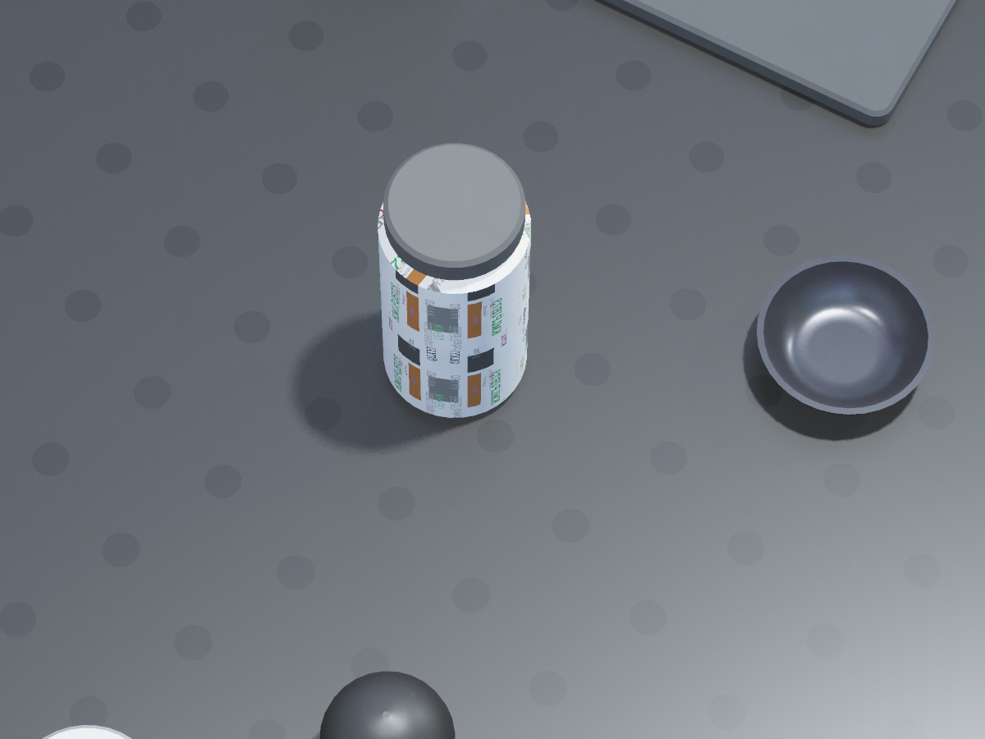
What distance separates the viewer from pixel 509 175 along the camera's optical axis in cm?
154.6

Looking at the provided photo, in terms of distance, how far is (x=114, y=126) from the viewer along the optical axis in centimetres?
172.2

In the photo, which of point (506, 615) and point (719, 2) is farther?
point (719, 2)

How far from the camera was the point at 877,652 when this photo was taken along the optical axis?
160.8cm

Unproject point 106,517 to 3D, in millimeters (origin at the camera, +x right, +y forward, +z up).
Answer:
(-169, 1634, -65)

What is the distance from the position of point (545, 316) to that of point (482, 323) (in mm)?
110

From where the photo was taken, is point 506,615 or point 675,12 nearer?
point 506,615

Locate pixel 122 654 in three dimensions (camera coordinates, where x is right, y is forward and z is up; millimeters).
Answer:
(-159, 1605, -123)

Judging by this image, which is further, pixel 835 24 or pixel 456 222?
pixel 835 24

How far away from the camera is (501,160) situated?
155.0 cm

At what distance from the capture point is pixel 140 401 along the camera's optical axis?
1.66 meters

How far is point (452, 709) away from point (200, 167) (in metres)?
0.29

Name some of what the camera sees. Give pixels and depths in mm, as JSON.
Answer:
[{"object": "bowl", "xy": [845, 335], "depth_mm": 1671}]

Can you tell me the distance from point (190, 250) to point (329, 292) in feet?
0.22

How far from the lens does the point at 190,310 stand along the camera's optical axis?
1679 mm

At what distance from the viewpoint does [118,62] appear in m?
1.74

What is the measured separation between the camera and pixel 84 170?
1.71 meters

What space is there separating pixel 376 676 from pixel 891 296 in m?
0.30
